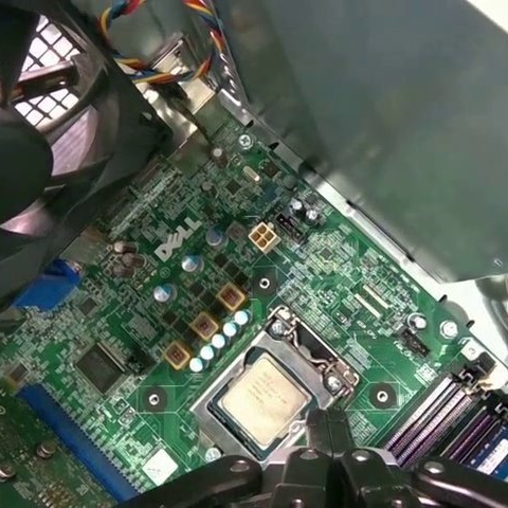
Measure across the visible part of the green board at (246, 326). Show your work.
Physical span ≈ 15.8 cm
Endpoints: (121, 469), (343, 217)
Span in pixels = √((343 − 121)² + (469 − 217)²) = 336 px
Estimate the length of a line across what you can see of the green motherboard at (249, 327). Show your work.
Physical span ≈ 16.0 cm
Endpoints: (120, 473), (347, 219)
Span in pixels = √((347 − 120)² + (473 − 219)²) = 341 px
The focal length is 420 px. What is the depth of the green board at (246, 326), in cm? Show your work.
Depth = focal length × physical span ÷ span in pixels = 420 × 15.8 ÷ 336 = 19.8 cm
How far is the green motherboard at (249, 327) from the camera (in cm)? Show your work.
Depth = focal length × physical span ÷ span in pixels = 420 × 16.0 ÷ 341 = 19.7 cm
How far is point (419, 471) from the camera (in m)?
0.102
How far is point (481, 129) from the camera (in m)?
0.084
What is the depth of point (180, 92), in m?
0.177
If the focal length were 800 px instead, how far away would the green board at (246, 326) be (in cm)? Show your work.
Depth = focal length × physical span ÷ span in pixels = 800 × 15.8 ÷ 336 = 37.6 cm
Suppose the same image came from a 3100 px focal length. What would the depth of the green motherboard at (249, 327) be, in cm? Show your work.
Depth = focal length × physical span ÷ span in pixels = 3100 × 16.0 ÷ 341 = 145.5 cm
